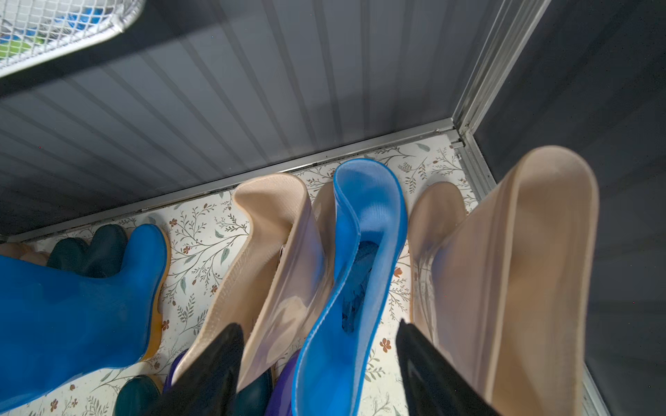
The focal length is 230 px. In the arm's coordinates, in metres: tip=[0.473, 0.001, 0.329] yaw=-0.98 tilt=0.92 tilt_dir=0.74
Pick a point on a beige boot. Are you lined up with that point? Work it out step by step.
Beige boot: at (503, 278)
Spot straight below the gripper: (360, 327)
Gap right in the image: about 0.093 m
Gap up in the image: about 0.027 m
Image right, in the arm's axes = (cos(yaw), sin(yaw)) = (cos(-0.98), sin(-0.98)) = (0.557, -0.830)
Image up, in the arm's axes = (-sin(yaw), cos(yaw)) = (0.830, 0.557)
Move = gap right * image right + gap up * image up = 0.093 * (0.557, -0.830) + 0.027 * (0.830, 0.557) = (0.074, -0.062) m
Target = tip + move = (0.473, 0.001) + (0.074, -0.062) = (0.547, -0.061) m
Distance to move = sqrt(0.074^2 + (-0.062)^2) = 0.097 m
Lined up (within 0.02 m)? 0.097 >= 0.02, so no
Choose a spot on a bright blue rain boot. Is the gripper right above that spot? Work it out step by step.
Bright blue rain boot: at (77, 324)
Spot straight below the gripper: (360, 327)
Gap right in the image: about -0.362 m
Gap up in the image: about -0.001 m
Image right, in the arm's axes = (cos(yaw), sin(yaw)) = (cos(-0.98), sin(-0.98)) = (0.557, -0.830)
Image up, in the arm's axes = (-sin(yaw), cos(yaw)) = (0.830, 0.557)
Move = gap right * image right + gap up * image up = -0.362 * (0.557, -0.830) + (-0.001) * (0.830, 0.557) = (-0.202, 0.300) m
Target = tip + move = (0.473, 0.001) + (-0.202, 0.300) = (0.271, 0.301) m
Distance to move = sqrt((-0.202)^2 + 0.300^2) = 0.362 m
Lined up (within 0.02 m)? 0.362 >= 0.02, so no
